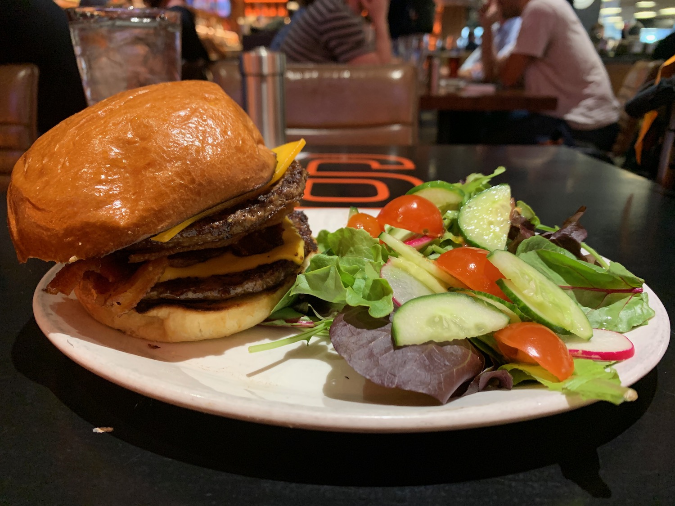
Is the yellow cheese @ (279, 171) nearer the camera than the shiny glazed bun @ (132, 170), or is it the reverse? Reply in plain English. Out of the yellow cheese @ (279, 171) and the shiny glazed bun @ (132, 170), closest to the camera is the shiny glazed bun.
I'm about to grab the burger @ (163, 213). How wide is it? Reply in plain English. The true width of the burger @ (163, 213) is 11.5 cm.
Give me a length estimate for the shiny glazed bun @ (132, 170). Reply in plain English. The estimated length of the shiny glazed bun @ (132, 170) is 11.0 cm.
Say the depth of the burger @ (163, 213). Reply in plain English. The distance from the camera to the burger @ (163, 213) is 25.9 cm.
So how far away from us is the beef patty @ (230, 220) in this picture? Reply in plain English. The distance between the lens and the beef patty @ (230, 220) is 27.9 cm.
